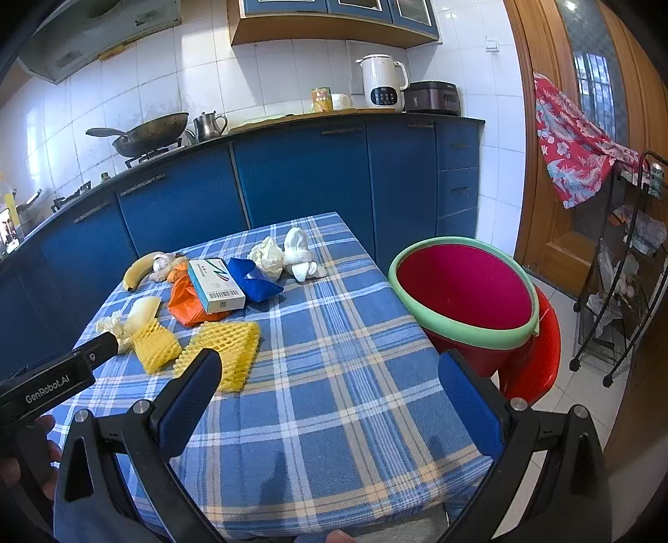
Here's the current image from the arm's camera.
farther target (the point at (293, 453), the point at (509, 327)):
the point at (509, 327)
dist the point at (293, 453) to the point at (511, 144):
146 centimetres
sensor-to-point at (333, 263) distance:
38 centimetres
the point at (211, 212) / the point at (356, 351) distance:
66 centimetres
closer: the point at (486, 186) or the point at (511, 144):
the point at (511, 144)
